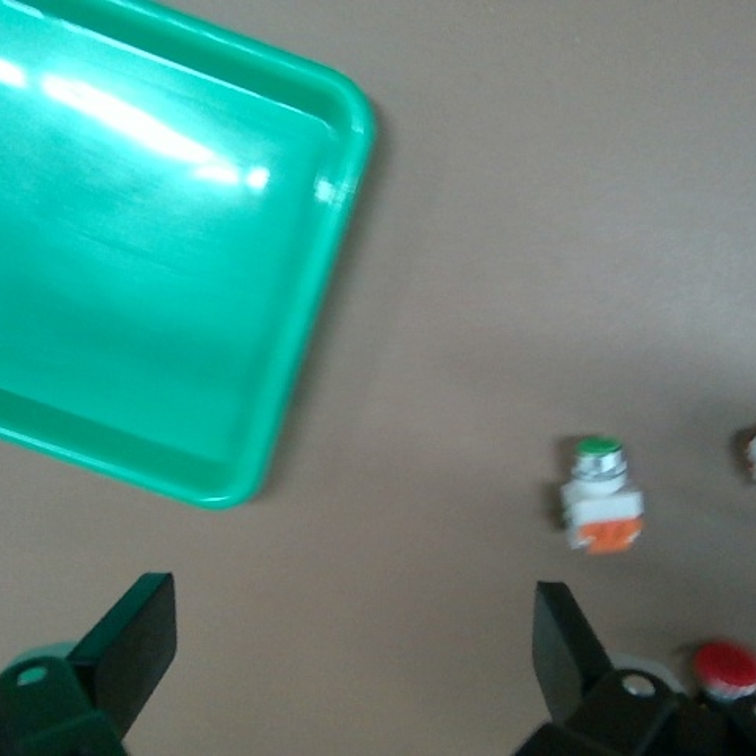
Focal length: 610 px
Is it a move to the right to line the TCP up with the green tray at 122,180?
no
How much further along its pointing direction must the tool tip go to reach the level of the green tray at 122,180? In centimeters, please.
That'd be 19.1 centimeters.
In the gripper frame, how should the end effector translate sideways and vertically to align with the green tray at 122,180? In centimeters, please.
Go 14.3 centimeters to the left and 16.1 centimeters up.
